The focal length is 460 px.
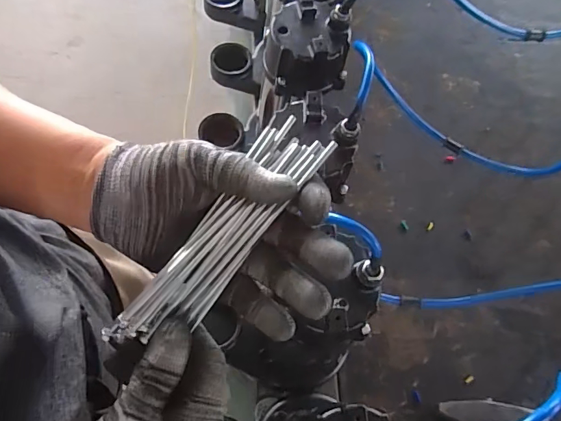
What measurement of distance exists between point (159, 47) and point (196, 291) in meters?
1.726

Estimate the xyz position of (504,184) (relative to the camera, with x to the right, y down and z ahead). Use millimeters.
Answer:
(341, -40, 731)

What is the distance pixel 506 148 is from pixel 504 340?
299 mm

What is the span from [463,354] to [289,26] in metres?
0.464

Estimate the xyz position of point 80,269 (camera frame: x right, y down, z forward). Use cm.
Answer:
(-22.0, 6.5, 48.8)

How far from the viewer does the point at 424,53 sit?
2.724 feet

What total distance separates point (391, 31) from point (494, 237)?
412mm

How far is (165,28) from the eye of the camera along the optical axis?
1833mm

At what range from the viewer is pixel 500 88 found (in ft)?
2.642

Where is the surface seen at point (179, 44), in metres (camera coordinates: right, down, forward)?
(-0.400, -0.655, 1.782)

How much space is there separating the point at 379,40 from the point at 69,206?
2.261 feet

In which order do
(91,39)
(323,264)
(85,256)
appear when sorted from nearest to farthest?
(323,264) → (85,256) → (91,39)

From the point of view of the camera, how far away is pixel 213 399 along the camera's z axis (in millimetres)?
267

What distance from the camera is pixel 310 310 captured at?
252 mm

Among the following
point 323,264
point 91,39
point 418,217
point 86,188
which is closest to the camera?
point 323,264

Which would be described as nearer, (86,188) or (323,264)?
(323,264)

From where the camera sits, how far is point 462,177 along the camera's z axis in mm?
727

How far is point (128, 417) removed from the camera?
0.247 meters

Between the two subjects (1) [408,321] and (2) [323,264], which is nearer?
(2) [323,264]

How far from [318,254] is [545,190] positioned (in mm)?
610

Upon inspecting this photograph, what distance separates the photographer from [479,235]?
685mm

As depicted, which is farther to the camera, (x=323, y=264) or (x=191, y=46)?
(x=191, y=46)

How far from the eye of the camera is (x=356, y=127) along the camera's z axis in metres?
0.437
